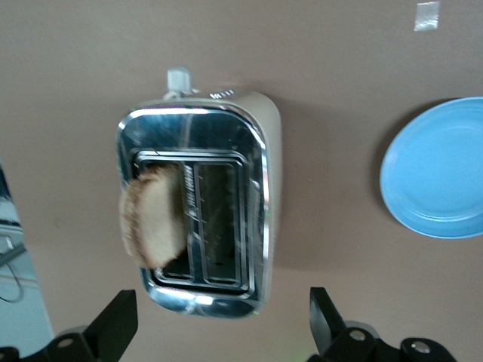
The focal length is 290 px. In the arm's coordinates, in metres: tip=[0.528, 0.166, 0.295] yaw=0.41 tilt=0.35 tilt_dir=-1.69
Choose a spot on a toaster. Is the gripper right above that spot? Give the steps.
Toaster: pixel (271, 189)
Going straight down, the gripper lands at: (256, 201)
Error right in the picture: about 0.013 m
Error up in the picture: about 0.008 m
Picture right, in the arm's axes = (cos(yaw), sin(yaw)) = (cos(0.41), sin(0.41)) = (0.917, 0.399)
Picture up, in the arm's axes = (-sin(yaw), cos(yaw)) = (-0.399, 0.917)
Move = error right * picture right + error up * picture up = 0.013 * (0.917, 0.399) + 0.008 * (-0.399, 0.917) = (0.009, 0.013) m
New position = tip + move = (0.528, 0.166) + (0.009, 0.013) = (0.537, 0.179) m
Distance to move = sqrt(0.009^2 + 0.013^2) = 0.016 m
Lined up (within 0.02 m)? 0.016 < 0.02, so yes
